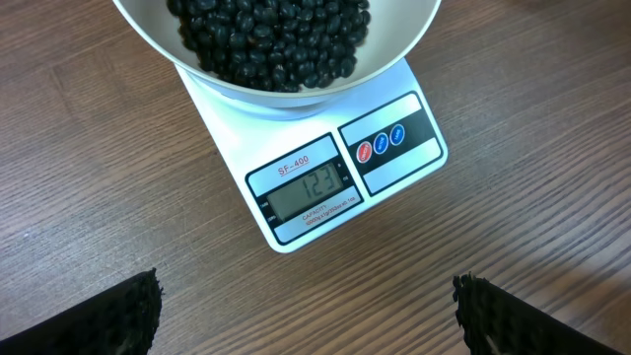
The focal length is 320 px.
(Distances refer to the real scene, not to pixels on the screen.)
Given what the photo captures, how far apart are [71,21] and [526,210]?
38.4cm

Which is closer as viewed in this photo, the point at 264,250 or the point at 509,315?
the point at 509,315

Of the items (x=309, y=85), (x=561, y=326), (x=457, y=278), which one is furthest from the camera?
(x=457, y=278)

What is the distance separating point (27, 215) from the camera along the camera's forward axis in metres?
0.213

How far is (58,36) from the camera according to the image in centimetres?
22.5

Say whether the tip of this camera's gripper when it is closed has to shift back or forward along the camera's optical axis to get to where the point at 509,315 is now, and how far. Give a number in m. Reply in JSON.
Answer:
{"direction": "back", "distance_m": 0.019}

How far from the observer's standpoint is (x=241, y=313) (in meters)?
0.229

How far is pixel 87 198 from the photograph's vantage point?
0.719 ft

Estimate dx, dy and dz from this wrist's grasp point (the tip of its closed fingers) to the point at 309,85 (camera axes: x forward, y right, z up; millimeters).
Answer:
(105, -4, 92)

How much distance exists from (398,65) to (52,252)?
10.82 inches

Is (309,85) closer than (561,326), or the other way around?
(561,326)

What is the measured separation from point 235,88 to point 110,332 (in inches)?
3.86

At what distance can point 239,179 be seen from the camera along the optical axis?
215 mm

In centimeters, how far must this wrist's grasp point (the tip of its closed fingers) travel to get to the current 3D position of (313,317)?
15.7

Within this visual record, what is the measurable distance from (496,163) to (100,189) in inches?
12.11

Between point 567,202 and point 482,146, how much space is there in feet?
0.305

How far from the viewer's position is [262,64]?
192 millimetres

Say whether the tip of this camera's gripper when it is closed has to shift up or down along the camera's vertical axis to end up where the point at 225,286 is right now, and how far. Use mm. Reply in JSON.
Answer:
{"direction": "down", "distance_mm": 44}

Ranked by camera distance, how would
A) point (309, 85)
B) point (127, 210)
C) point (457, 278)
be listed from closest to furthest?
point (309, 85)
point (127, 210)
point (457, 278)

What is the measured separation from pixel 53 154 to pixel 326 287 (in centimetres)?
21.4

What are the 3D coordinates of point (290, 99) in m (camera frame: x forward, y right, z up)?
(0.142, -0.012, 0.035)

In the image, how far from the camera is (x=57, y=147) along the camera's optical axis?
21.9 cm

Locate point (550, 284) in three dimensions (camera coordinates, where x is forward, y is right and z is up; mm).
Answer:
(267, 198, -90)

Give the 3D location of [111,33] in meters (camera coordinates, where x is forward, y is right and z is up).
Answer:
(0.231, -0.149, 0.106)

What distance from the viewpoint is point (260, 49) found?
0.625 feet

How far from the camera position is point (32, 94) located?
0.220 meters

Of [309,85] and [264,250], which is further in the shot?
[264,250]
